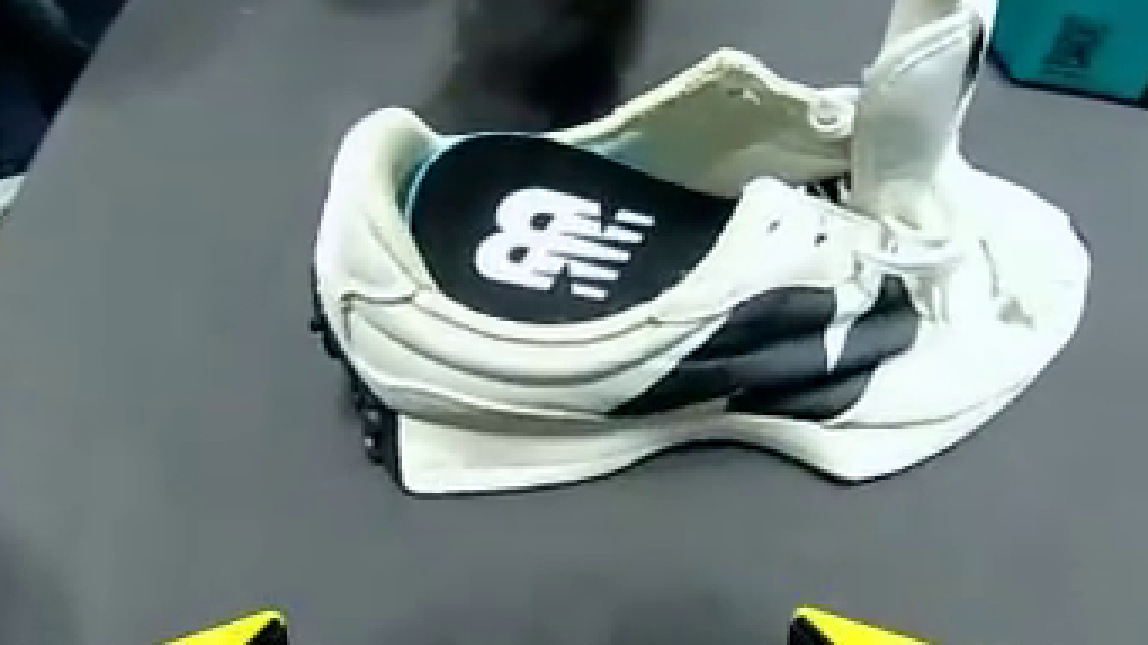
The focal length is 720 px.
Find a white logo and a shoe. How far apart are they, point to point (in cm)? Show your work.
White logo: at (548, 241), depth: about 20.3 cm
Shoe: at (572, 302), depth: about 19.8 cm
Offset across the image: about 1.9 cm
Depth offset = 20.3 - 19.8 = 0.5 cm
Straight-line distance = sqrt(offset across the image^2 + depth offset^2) = sqrt(1.9^2 + 0.5^2) = 2.0 cm
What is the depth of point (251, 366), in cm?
27.2
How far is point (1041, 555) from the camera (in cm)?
21.7
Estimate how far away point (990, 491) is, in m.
0.232
